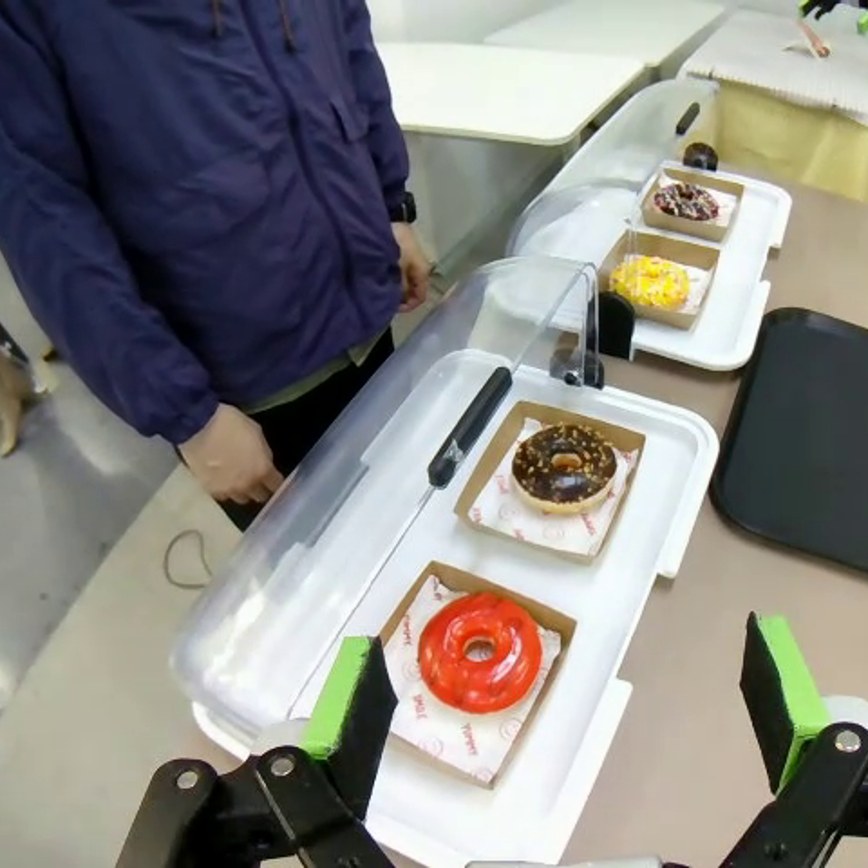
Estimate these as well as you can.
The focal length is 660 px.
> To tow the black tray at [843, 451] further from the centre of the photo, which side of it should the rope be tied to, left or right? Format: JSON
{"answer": "right"}
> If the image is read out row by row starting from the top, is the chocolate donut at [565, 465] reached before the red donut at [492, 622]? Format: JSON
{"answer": "yes"}
